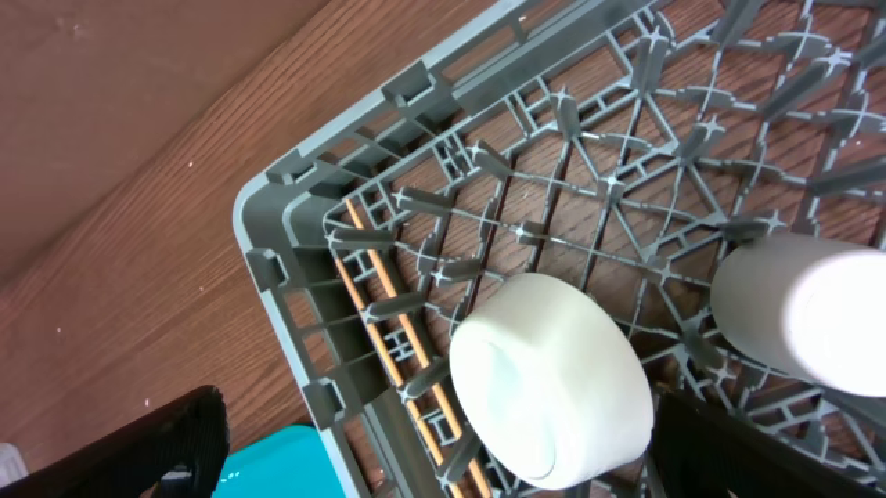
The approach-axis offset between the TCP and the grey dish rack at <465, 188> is 26 cm.
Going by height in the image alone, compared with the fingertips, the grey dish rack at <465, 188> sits higher.
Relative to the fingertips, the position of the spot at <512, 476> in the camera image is lower.
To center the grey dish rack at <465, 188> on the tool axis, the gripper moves 2 cm to the right and 3 cm down.
